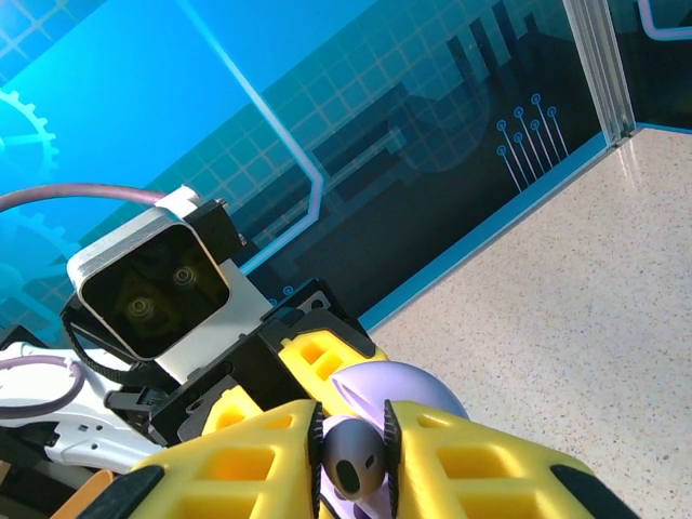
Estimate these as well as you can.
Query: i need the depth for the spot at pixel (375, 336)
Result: Roughly 72.4 centimetres
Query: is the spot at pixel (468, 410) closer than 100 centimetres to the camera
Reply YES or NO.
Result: YES
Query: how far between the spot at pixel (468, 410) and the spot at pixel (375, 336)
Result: Roughly 22.8 centimetres
